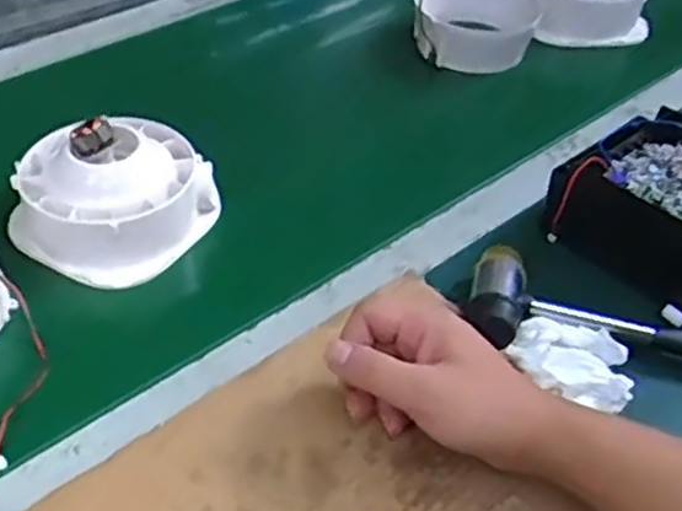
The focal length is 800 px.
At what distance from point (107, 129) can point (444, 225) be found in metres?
0.262

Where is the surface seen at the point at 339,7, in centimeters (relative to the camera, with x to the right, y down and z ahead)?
(-0.2, -33.0, 106.4)

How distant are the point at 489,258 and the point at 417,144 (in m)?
0.753

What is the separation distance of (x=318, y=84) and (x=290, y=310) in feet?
2.376

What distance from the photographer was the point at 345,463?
457 mm

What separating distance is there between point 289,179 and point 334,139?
112 millimetres

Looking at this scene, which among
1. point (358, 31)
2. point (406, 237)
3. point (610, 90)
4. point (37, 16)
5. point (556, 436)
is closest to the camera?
point (556, 436)

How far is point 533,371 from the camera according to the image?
1.625 ft

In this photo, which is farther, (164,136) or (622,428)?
(164,136)

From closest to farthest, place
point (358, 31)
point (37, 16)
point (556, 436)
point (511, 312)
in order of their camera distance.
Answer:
point (556, 436), point (511, 312), point (37, 16), point (358, 31)

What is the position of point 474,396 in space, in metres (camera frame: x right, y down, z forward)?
(0.069, 0.072, 0.415)

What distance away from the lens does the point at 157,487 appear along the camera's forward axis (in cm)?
43.7

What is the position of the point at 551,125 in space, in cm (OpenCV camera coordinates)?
(26.1, -16.1, 100.1)

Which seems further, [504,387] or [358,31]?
[358,31]

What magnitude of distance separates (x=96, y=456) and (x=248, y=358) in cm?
11.5

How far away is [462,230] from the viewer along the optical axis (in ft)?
2.040

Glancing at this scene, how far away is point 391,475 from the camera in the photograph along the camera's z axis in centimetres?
45.4

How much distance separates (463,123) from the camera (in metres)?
1.146

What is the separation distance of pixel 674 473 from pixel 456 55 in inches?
20.03

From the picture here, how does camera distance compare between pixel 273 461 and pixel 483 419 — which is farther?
pixel 273 461

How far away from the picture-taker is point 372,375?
0.427 meters

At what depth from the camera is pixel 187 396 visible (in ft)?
1.633

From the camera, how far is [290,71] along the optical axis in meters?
1.182
